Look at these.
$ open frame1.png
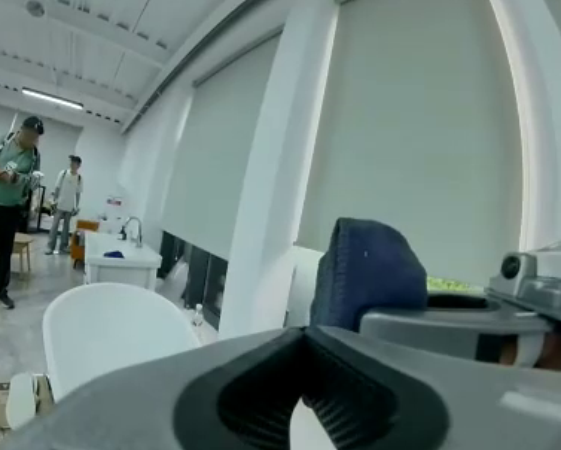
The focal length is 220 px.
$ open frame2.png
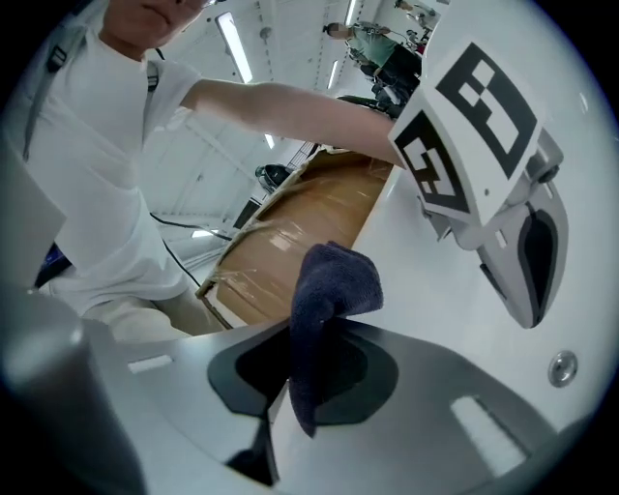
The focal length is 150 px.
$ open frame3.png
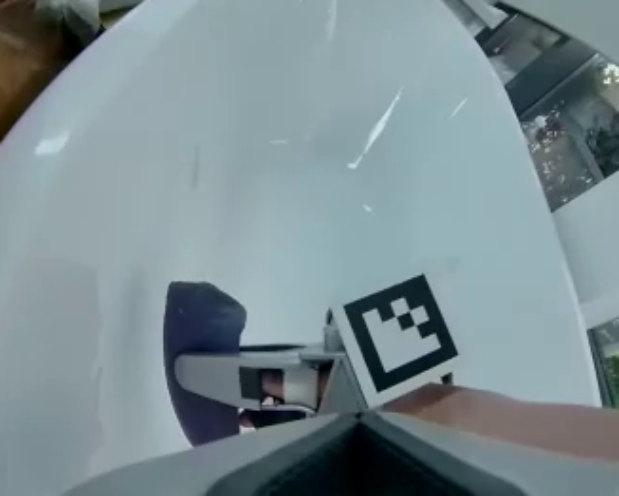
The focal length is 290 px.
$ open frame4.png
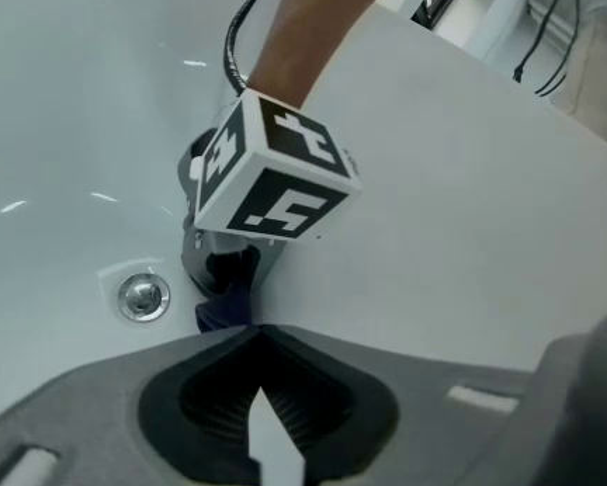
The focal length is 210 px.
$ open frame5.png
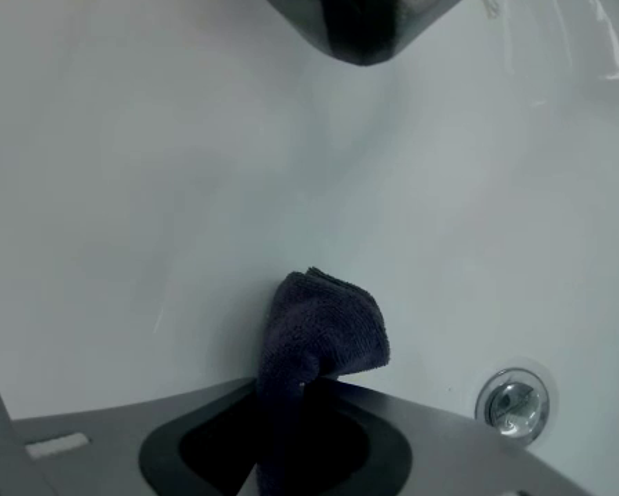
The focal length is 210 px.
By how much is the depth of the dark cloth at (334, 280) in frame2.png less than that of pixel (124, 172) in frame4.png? 0.121 m
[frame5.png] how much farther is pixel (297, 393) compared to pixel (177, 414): 0.025 m
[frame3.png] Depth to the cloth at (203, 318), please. 0.211 m
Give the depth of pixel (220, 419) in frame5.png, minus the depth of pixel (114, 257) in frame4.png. -0.154 m
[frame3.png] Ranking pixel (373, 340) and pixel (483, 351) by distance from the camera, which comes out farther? pixel (483, 351)
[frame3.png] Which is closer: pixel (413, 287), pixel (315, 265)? pixel (413, 287)
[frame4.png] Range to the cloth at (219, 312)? 0.186 m
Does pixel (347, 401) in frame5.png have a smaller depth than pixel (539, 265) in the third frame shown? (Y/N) Y
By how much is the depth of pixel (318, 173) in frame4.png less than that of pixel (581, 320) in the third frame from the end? 0.215 m
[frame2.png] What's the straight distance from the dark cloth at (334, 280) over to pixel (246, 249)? 0.163 m
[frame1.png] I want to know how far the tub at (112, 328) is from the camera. 1.079 m
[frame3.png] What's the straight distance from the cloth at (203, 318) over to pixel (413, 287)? 0.153 m
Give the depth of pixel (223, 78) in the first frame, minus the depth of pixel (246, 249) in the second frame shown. 1.606 m
